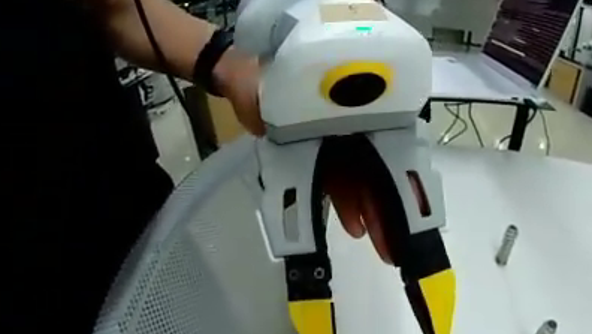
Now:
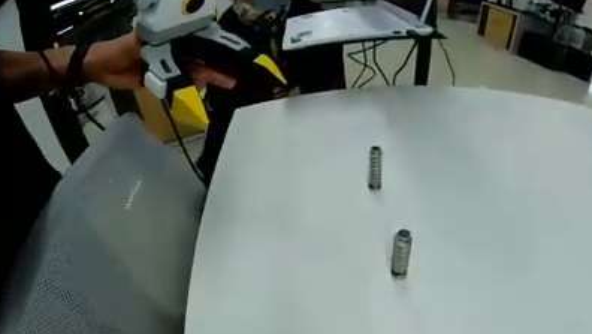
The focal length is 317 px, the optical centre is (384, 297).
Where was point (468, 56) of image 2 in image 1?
hidden
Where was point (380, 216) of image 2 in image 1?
[506, 293]
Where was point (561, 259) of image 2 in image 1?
out of view
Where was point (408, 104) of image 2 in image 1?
[515, 172]
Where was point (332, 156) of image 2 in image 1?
[453, 221]
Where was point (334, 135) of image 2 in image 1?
[450, 197]
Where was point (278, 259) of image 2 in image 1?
[413, 327]
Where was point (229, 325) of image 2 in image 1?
out of view
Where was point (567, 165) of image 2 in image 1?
out of view
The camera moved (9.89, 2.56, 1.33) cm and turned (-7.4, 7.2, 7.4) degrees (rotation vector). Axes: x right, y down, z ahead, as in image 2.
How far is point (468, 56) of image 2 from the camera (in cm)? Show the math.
In image 1: hidden, so can't triangulate
Estimated depth ≈ 307.0 cm
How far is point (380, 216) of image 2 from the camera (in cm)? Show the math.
In image 1: (506, 293)
Lens distortion: too large to triangulate
Estimated depth ≈ 35.0 cm
